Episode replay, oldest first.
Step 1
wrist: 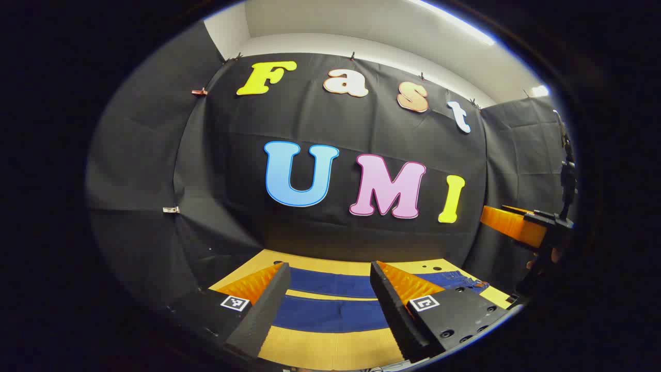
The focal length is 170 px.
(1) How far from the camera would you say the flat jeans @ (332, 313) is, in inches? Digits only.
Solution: 14.6
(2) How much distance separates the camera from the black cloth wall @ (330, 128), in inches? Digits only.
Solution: 25.7
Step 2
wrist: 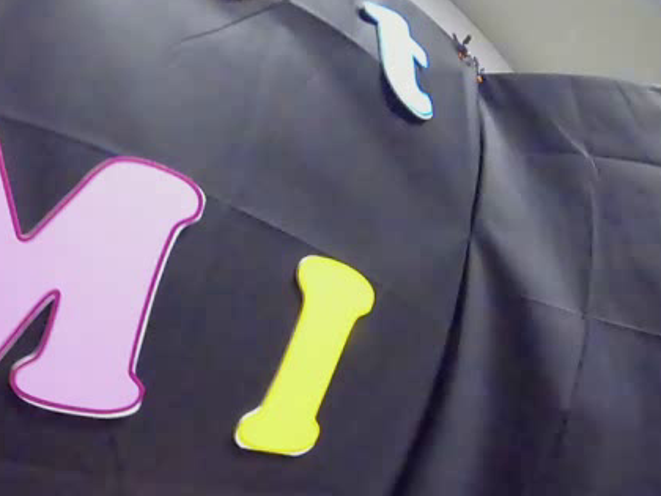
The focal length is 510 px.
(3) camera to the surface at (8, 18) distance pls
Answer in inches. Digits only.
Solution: 15.6
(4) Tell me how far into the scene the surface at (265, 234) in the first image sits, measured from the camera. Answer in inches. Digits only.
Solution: 29.3
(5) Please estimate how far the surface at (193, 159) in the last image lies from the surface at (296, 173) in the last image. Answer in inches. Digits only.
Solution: 5.6
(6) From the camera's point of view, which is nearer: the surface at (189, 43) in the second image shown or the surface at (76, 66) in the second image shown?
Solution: surface at (76, 66) in the second image shown
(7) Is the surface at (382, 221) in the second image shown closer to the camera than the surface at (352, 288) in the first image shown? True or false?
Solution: false
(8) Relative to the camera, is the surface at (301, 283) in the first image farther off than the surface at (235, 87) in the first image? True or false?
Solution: false
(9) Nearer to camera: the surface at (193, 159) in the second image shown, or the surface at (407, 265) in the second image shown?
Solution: surface at (193, 159) in the second image shown
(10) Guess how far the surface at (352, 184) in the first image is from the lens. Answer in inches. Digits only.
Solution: 27.1
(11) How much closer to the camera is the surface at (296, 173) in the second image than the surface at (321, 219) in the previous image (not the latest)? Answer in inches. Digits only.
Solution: 4.0
